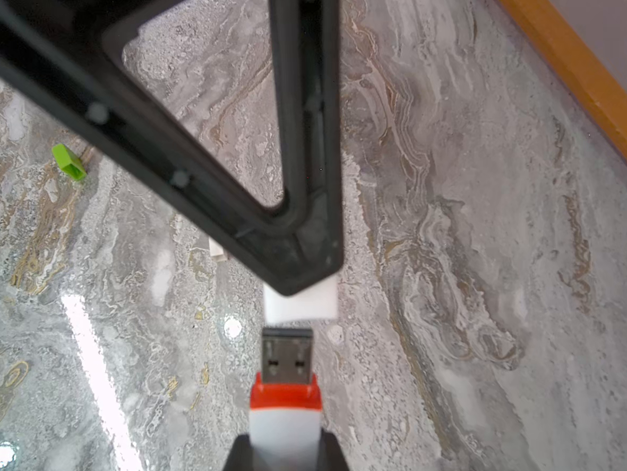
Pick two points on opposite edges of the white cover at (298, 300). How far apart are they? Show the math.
Real size ≈ 1.6 cm
Edges: (262, 304), (337, 297)
Size in pixels = √((337 − 262)² + (304 − 297)²) = 75 px
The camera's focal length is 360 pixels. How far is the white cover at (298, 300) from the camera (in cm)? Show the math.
Distance from the camera = focal length × real size / size in pixels = 360 × 1.6 / 75 = 7.7 cm
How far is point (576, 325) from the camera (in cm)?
21.8
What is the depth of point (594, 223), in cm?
23.0
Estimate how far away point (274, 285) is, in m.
0.07
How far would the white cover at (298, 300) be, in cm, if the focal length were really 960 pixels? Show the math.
Distance from the camera = focal length × real size / size in pixels = 960 × 1.6 / 75 = 20.5 cm
